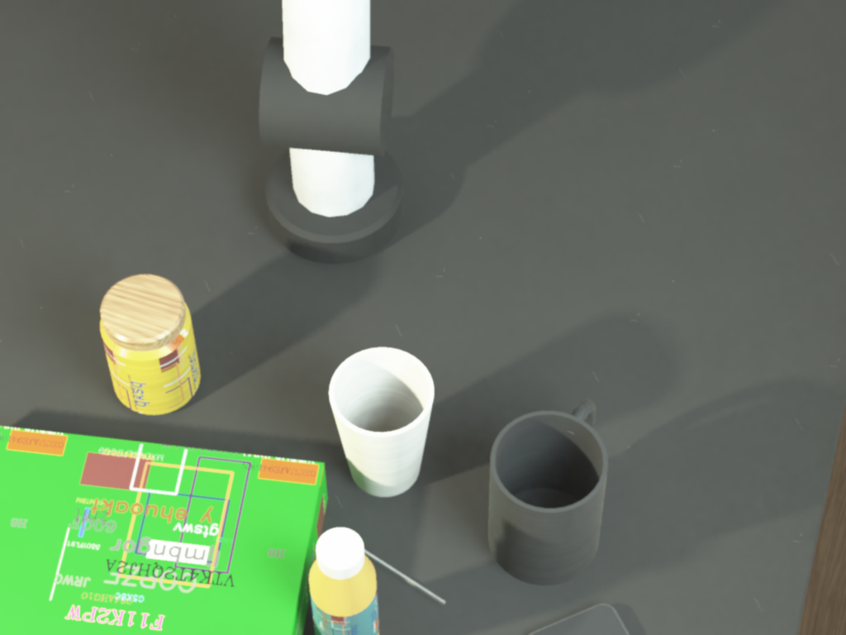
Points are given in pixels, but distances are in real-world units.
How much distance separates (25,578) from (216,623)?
133mm

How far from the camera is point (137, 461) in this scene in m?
1.502

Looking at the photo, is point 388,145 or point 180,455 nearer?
point 180,455

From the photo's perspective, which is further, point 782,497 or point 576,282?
point 576,282

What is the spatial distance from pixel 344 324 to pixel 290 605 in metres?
0.264

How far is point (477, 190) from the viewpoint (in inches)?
66.71

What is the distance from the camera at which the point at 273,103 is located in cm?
153.5

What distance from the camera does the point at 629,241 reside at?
1.666m

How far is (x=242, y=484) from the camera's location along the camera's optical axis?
4.893ft

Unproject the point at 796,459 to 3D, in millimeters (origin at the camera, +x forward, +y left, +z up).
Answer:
(1558, -267, -101)

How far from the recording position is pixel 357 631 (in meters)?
1.429

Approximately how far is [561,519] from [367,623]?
144 mm

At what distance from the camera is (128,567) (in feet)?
4.779

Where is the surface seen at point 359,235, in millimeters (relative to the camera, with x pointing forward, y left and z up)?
(1631, 47, 61)

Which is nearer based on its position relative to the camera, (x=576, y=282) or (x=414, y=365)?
(x=414, y=365)

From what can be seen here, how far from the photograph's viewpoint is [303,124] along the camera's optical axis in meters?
1.539

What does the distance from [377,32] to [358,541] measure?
0.553 meters
